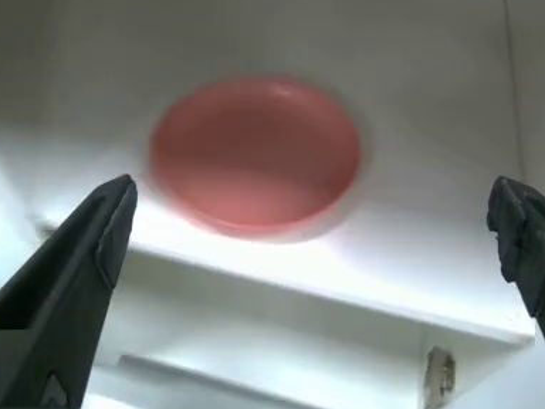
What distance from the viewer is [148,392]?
63.6cm

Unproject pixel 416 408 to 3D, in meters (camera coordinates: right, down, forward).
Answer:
(0.163, 0.231, 0.516)

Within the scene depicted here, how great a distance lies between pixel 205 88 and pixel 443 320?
25.8cm

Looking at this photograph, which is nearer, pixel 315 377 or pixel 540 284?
pixel 540 284

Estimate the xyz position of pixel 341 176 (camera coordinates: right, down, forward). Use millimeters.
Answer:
(50, -20, 337)

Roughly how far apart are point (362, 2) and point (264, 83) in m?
0.196

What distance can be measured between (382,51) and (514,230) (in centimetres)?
38.2

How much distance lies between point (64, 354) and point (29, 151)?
1.130ft

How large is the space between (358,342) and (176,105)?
1.162 ft

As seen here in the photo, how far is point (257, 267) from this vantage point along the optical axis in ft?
1.049

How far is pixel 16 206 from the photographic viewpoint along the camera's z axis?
32.0cm

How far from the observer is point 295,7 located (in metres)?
0.488

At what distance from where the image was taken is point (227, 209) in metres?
0.329

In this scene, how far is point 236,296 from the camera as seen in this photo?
59.1cm

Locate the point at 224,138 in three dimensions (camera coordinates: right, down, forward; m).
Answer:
(-0.038, -0.053, 0.370)

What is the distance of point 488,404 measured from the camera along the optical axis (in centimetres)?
34.7

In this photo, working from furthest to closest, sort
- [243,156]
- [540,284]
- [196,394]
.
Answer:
[196,394] → [243,156] → [540,284]

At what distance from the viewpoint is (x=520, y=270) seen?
0.105m

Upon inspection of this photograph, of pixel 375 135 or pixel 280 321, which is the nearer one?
pixel 375 135

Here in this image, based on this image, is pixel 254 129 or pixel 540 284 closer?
pixel 540 284

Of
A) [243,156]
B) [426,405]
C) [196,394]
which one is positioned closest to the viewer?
[243,156]

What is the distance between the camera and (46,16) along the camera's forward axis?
0.479 m

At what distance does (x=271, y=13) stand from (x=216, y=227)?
270 mm
